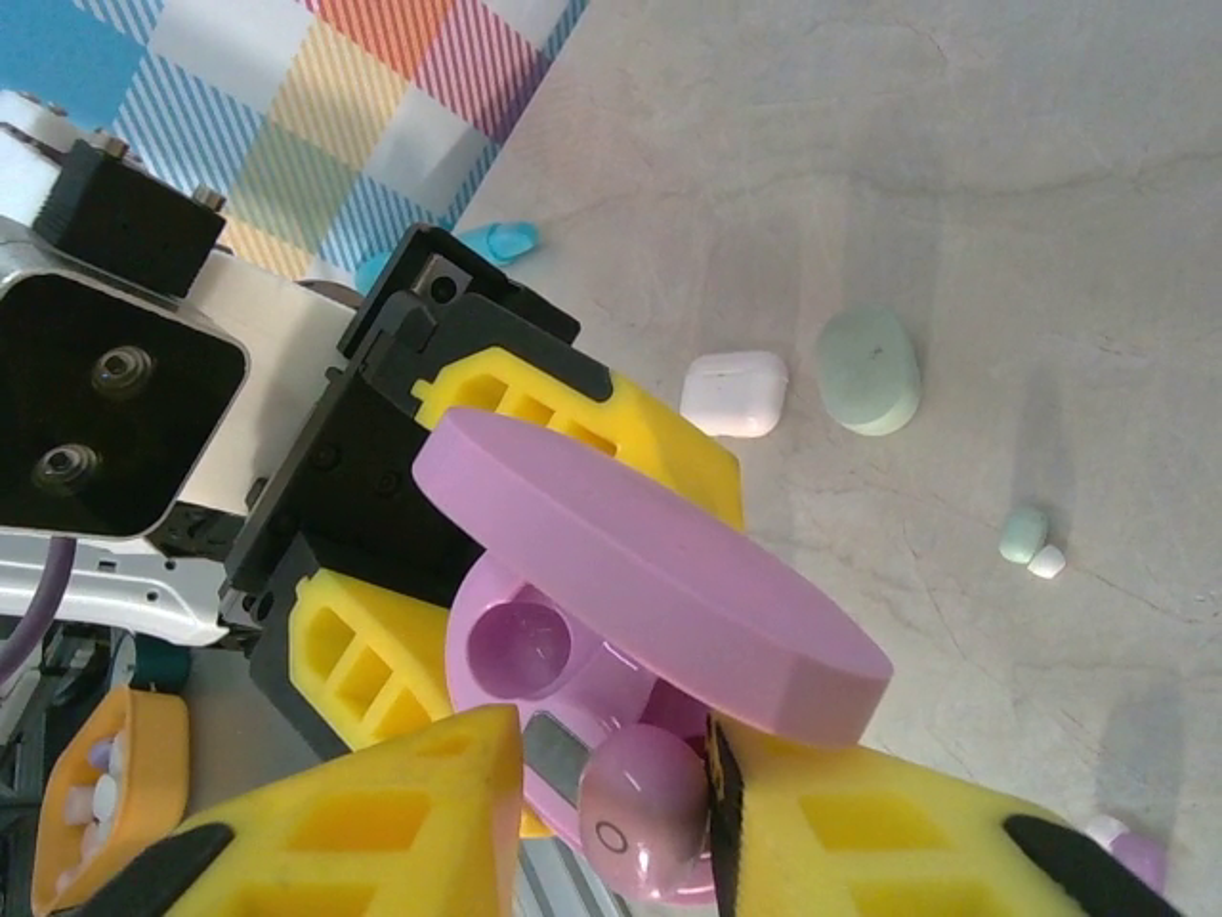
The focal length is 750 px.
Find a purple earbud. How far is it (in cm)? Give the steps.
Pixel: (642, 807)
Edges: (579, 811), (707, 811)
Size in the image = 707 - 579 = 128 px
Physical size: about 1.5 cm
Depth = focal length * physical size / size in the image = 750 * 1.5 / 128 = 8.8 cm
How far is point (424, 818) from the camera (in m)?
0.07
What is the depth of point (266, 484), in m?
0.15
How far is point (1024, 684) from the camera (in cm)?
27.8
